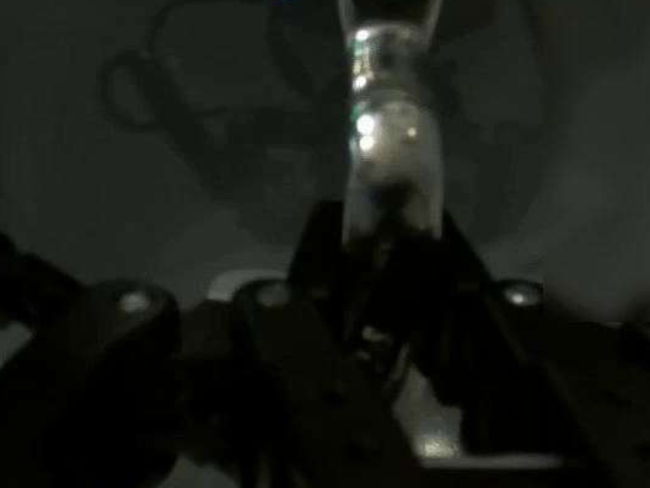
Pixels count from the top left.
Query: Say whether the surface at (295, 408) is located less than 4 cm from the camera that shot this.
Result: No.
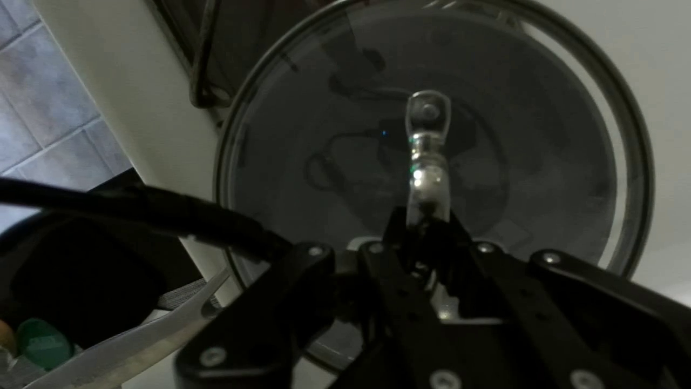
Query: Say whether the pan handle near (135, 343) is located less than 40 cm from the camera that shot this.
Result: Yes.
